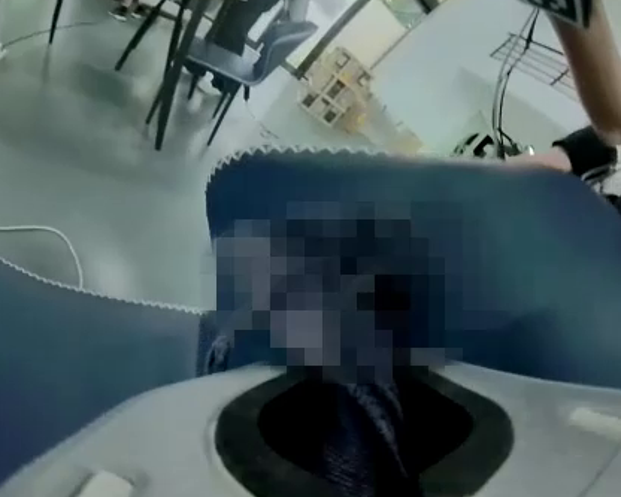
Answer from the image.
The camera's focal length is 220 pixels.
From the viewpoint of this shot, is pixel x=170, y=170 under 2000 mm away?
yes
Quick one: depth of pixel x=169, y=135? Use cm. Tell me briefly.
The camera is separated from pixel x=169, y=135 by 106.2 cm.
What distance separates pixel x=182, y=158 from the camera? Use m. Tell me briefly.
Pixel x=182, y=158 is at a depth of 1.042 m.
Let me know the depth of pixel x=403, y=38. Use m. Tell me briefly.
The camera sees pixel x=403, y=38 at a depth of 2.724 m.
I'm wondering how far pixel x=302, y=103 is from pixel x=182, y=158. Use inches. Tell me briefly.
A string stretched from pixel x=182, y=158 to pixel x=302, y=103 would measure 78.2 in.
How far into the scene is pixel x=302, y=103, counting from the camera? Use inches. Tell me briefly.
From where the picture was taken, pixel x=302, y=103 is about 96.8 in away.
